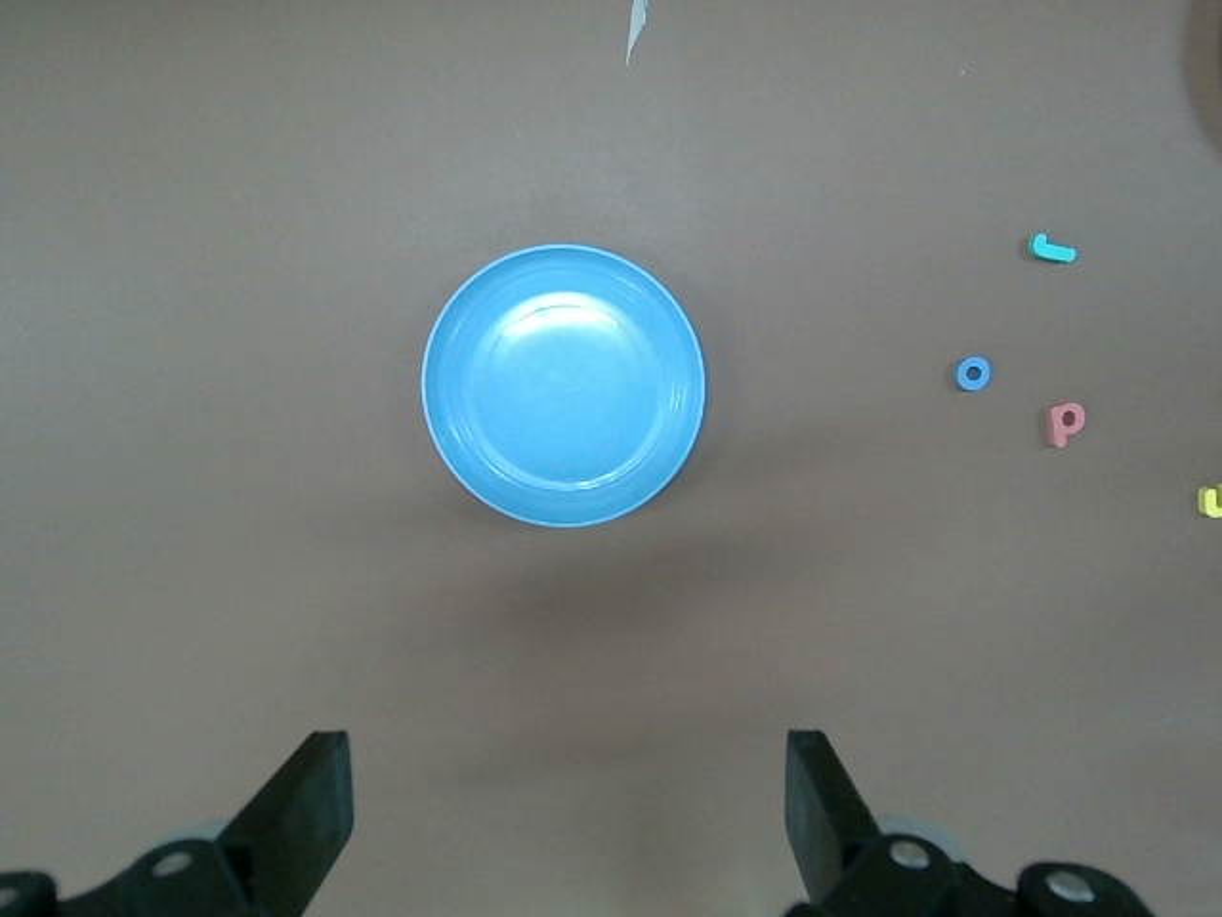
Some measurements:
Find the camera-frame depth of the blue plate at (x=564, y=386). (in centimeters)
approx. 53.5 cm
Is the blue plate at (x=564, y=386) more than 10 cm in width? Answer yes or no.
yes
